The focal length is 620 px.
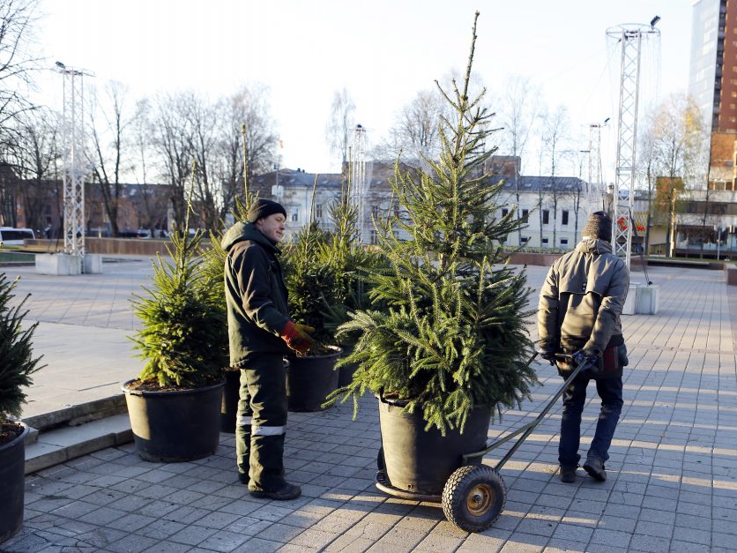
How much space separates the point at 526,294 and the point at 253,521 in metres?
2.31

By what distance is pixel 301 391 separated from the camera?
6365mm

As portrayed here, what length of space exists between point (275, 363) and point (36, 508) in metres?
1.75

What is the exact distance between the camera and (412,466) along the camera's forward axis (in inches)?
156

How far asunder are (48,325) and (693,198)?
5930cm

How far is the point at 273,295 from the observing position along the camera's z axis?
171 inches

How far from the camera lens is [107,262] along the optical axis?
1221 inches

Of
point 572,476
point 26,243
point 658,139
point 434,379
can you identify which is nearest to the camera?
point 434,379

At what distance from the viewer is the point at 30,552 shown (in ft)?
11.3

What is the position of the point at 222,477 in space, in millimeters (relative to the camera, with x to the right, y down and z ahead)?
(-1080, 1489, 4617)

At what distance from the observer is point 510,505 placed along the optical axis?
4.21 meters

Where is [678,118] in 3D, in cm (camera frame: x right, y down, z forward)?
(2828, -1441, 5575)

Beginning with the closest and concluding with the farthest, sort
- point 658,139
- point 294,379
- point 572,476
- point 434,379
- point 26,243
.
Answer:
point 434,379 → point 572,476 → point 294,379 → point 26,243 → point 658,139

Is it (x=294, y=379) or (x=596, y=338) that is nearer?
(x=596, y=338)

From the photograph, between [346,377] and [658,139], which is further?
[658,139]

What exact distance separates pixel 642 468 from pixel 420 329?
2477 mm

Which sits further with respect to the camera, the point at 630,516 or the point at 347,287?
the point at 347,287

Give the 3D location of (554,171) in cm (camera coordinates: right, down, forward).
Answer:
(1638, -926, 5420)

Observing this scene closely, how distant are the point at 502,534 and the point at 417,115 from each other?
47029 mm

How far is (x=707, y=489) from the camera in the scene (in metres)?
4.52

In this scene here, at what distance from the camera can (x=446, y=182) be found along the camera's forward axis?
13.6ft

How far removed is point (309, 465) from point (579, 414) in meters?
2.15

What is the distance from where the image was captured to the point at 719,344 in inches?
440
